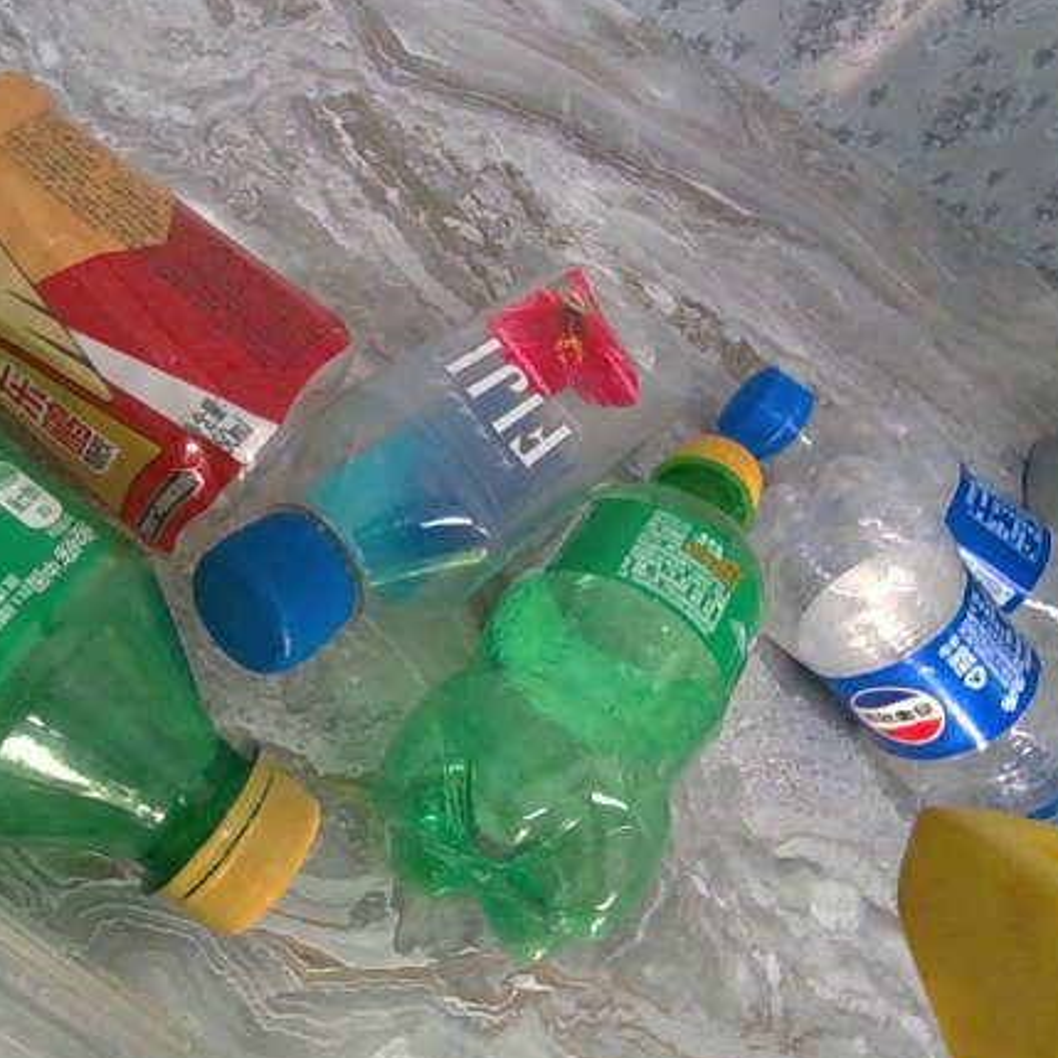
If the image is cropped to the columns between its right edge and the green bottle near (524, 785)'s center, is the orange-red bottle near (114, 319)'s center inside the crop?
Answer: No.
A lid slides in horizontally and hides the orange-red bottle near (114, 319) only after hiding the green bottle near (524, 785). From which side of the image does it enter: left or right?
Answer: Right.
